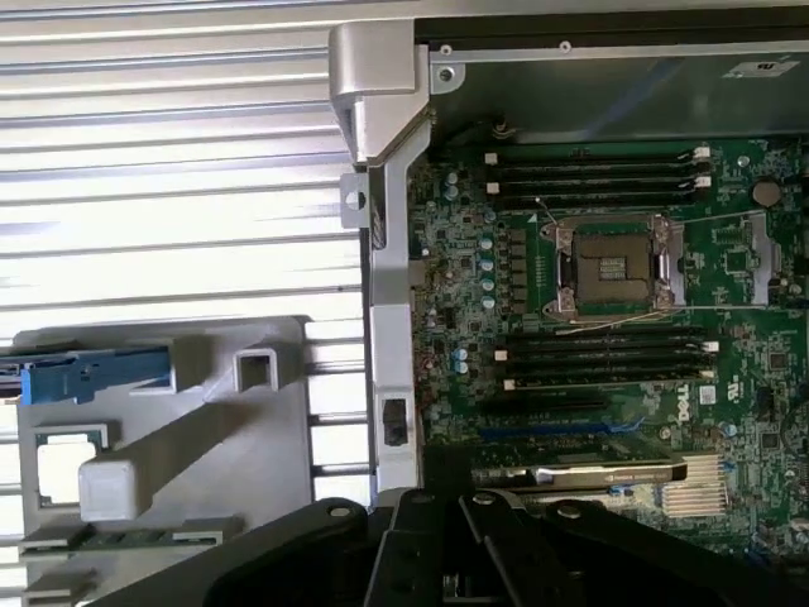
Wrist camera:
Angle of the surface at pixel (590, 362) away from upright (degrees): 86
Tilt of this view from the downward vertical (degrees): 0
